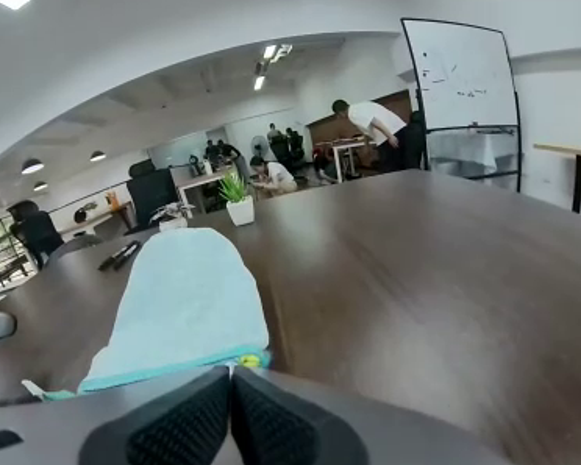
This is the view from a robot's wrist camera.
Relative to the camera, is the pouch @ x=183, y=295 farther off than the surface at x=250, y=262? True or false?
false

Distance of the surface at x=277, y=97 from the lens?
518.9 cm

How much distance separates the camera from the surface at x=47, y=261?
113.8 cm

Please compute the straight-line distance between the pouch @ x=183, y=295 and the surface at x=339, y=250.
19.1 cm

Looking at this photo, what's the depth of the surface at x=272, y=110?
525.5 cm

